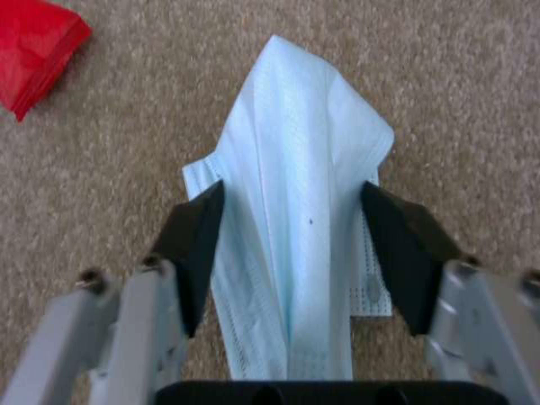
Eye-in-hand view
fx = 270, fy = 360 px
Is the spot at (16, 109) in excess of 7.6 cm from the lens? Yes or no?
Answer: yes
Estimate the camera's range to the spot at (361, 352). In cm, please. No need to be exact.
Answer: 13 cm
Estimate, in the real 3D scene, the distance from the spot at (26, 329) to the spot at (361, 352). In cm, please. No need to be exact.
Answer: 16 cm
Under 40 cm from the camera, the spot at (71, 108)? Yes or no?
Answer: yes
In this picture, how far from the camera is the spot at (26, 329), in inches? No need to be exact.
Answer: 5 in
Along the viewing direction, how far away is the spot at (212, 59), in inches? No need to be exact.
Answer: 6 in
